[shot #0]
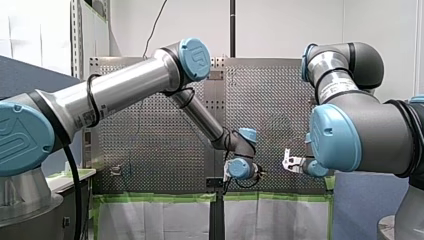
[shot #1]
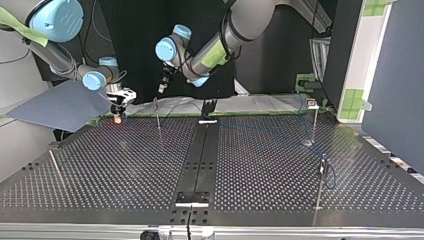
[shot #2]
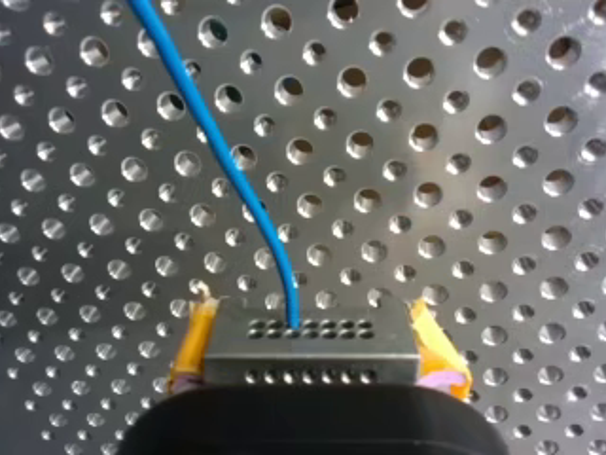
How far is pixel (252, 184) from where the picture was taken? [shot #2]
roughly 19.8 centimeters
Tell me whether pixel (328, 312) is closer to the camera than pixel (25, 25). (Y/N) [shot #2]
Y
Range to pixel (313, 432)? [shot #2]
roughly 7.5 centimeters
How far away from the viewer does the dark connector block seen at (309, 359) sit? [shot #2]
roughly 10.7 centimeters
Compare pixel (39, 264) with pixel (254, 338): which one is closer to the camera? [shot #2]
pixel (254, 338)
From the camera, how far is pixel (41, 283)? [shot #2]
roughly 23.3 centimeters
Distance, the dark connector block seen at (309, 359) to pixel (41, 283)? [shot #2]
roughly 16.6 centimeters
